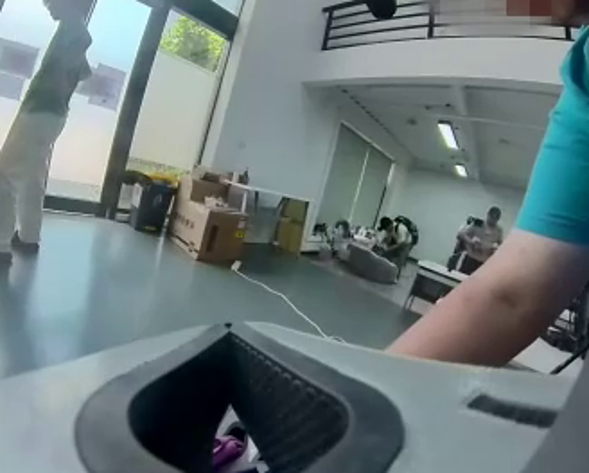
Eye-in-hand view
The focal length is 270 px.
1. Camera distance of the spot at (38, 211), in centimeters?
From where the picture was taken, the spot at (38, 211) is about 124.9 cm away.
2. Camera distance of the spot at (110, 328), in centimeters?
From where the picture was taken, the spot at (110, 328) is about 107.4 cm away.
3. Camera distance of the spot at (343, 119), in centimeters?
From where the picture was taken, the spot at (343, 119) is about 465.4 cm away.
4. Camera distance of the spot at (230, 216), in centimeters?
From where the picture was taken, the spot at (230, 216) is about 247.9 cm away.
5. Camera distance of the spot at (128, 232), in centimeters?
From where the picture was taken, the spot at (128, 232) is about 231.7 cm away.
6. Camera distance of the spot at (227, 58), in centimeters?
From where the picture was taken, the spot at (227, 58) is about 285.3 cm away.
